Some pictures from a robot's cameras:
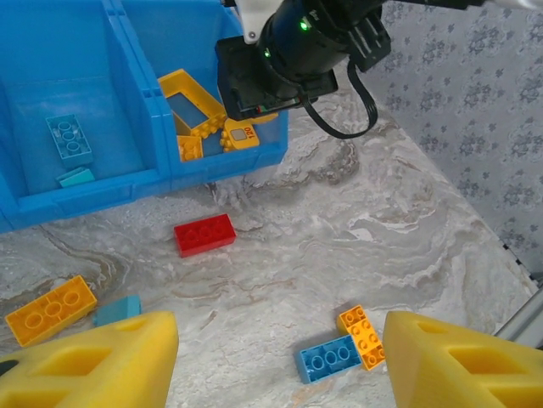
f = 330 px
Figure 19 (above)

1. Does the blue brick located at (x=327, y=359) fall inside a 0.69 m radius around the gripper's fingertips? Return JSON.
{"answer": true}
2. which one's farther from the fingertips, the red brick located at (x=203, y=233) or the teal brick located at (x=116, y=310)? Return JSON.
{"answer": "red brick"}
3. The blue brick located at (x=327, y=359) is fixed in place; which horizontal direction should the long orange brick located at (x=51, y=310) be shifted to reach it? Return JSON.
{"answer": "right"}
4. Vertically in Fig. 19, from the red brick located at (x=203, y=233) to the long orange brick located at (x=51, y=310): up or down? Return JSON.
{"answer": "down"}
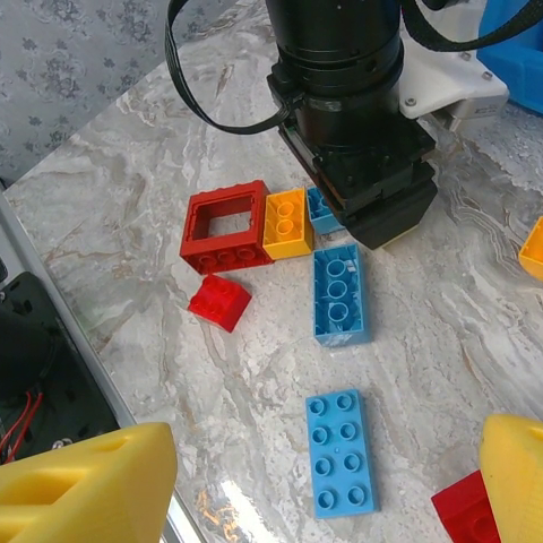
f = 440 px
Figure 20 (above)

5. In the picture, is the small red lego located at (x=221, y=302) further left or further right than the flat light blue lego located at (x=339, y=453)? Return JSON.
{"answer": "left"}
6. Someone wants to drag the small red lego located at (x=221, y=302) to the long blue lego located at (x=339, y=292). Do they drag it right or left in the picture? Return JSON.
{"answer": "right"}
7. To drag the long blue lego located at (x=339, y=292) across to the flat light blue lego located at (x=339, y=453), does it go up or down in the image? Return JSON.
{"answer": "down"}
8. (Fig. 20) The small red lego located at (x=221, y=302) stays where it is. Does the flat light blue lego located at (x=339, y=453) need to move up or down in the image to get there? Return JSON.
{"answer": "up"}
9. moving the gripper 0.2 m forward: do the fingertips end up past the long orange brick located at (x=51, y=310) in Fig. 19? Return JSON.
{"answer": true}
